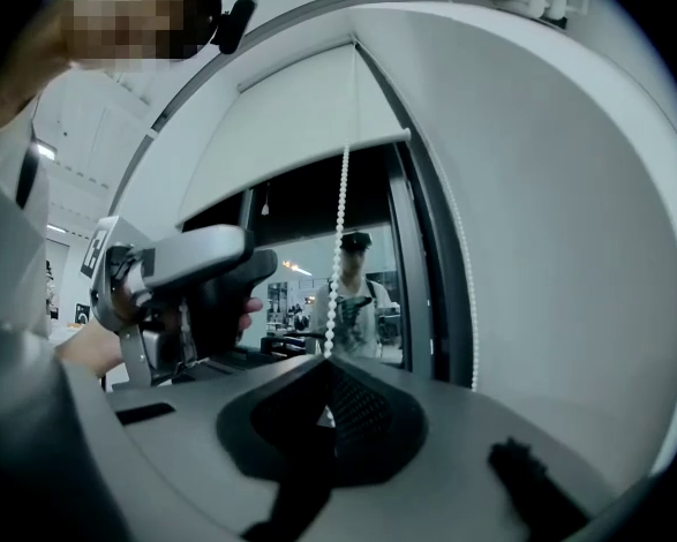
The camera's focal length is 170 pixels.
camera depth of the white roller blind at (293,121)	387mm
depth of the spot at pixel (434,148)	243mm
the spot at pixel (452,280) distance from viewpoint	220mm
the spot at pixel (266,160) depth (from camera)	369mm
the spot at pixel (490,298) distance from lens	174mm
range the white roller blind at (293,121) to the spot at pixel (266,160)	154mm
